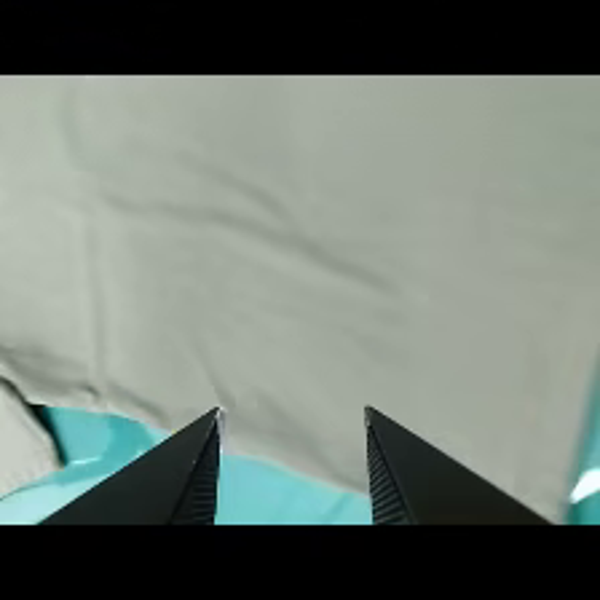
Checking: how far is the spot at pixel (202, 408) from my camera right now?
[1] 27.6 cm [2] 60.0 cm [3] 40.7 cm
3
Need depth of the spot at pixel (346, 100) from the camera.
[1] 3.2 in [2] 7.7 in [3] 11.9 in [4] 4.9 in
3
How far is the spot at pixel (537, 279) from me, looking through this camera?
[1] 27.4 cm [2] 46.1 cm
1
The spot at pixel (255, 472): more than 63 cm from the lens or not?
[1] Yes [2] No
2
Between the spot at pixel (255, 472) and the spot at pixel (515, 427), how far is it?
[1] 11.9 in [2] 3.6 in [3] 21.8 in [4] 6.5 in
4
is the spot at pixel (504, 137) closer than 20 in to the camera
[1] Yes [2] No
1
